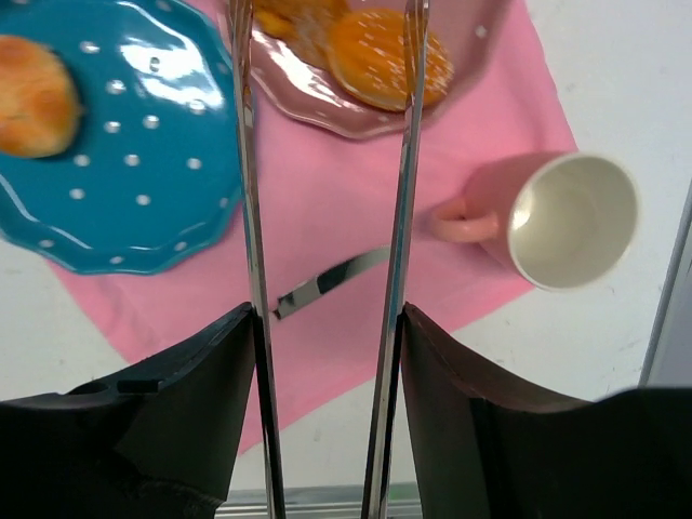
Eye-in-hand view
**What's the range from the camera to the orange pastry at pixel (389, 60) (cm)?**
Around 25 cm

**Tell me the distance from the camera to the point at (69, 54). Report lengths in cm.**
Around 27 cm

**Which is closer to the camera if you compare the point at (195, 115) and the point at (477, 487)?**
The point at (477, 487)

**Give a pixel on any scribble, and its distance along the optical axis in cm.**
Not in view

